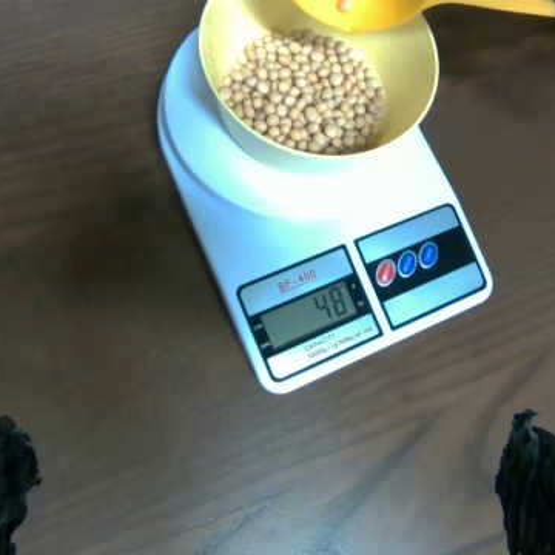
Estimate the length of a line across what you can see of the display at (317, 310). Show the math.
Physical size ≈ 5.1 cm
Endpoints: (268, 333), (351, 296)
Size in pixels = √((351 − 268)² + (333 − 296)²) = 91 px
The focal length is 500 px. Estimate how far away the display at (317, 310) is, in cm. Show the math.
Depth = focal length × physical size ÷ size in pixels = 500 × 5.1 ÷ 91 = 28.0 cm
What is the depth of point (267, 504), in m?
0.26
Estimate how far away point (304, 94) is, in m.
0.27
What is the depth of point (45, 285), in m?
0.28
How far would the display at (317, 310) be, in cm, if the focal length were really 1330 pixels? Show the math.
Depth = focal length × physical size ÷ size in pixels = 1330 × 5.1 ÷ 91 = 74.5 cm
